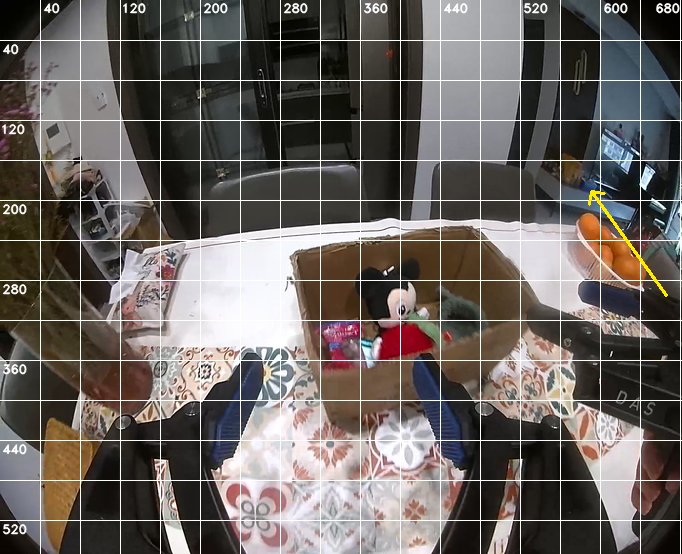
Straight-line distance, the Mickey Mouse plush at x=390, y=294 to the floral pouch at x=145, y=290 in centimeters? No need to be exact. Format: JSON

{"answer_cm": 43}

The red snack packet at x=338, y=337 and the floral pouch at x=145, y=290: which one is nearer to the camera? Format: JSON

{"answer": "red snack packet"}

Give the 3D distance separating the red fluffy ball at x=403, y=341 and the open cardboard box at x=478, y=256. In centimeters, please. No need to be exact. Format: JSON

{"answer_cm": 15}

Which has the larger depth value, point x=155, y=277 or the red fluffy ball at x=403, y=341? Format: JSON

{"answer": "point x=155, y=277"}

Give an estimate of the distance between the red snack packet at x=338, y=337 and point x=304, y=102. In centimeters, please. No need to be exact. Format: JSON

{"answer_cm": 315}

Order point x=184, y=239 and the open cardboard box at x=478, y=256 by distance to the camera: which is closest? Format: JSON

{"answer": "open cardboard box at x=478, y=256"}

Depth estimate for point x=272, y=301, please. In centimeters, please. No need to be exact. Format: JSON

{"answer_cm": 44}

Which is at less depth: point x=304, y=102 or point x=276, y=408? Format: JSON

{"answer": "point x=276, y=408"}

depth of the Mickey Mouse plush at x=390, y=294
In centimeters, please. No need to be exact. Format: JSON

{"answer_cm": 29}

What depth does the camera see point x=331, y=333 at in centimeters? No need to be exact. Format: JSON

{"answer_cm": 31}

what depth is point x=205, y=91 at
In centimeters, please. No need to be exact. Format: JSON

{"answer_cm": 95}

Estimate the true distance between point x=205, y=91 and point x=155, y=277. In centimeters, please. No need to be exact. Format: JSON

{"answer_cm": 120}

